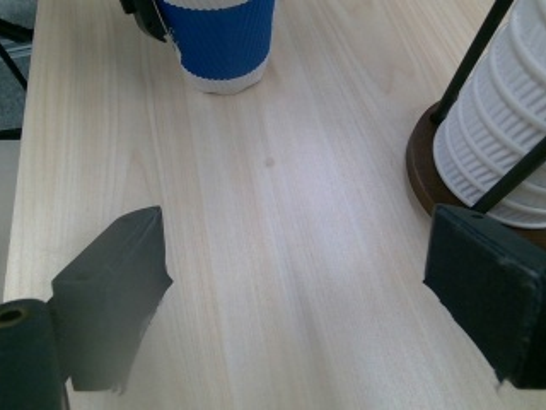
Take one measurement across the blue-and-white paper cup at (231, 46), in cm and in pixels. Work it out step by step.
True size ≈ 5.4 cm
Edges: (176, 46), (268, 46)
Size in pixels = 268 - 176 = 92 px
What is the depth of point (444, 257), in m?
0.092
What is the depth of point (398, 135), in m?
0.224
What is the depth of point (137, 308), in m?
0.081
